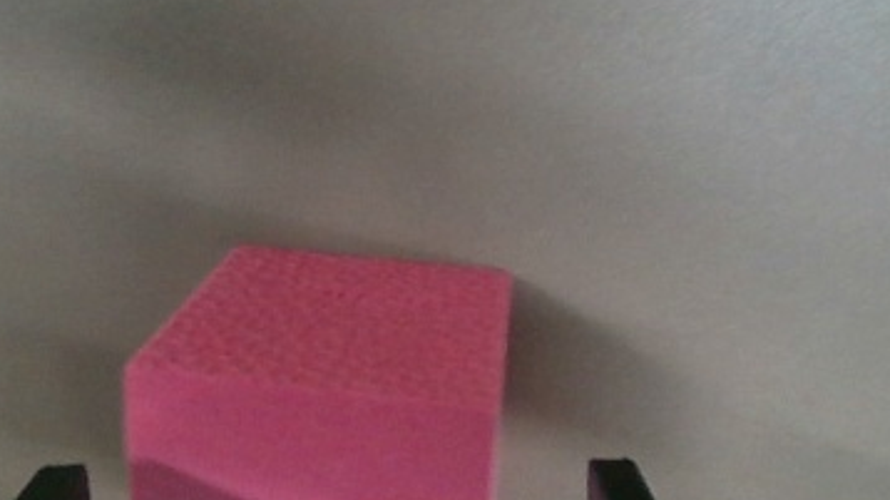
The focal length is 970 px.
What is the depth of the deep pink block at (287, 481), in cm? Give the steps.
Actual span ≈ 5.6 cm
Edge pixels: (130, 469), (492, 498)
Span in pixels = √((492 − 130)² + (498 − 469)²) = 363 px
Depth = focal length × actual span ÷ span in pixels = 970 × 5.6 ÷ 363 = 15.0 cm
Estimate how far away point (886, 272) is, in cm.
18.7
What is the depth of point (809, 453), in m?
0.196
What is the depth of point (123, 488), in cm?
21.8
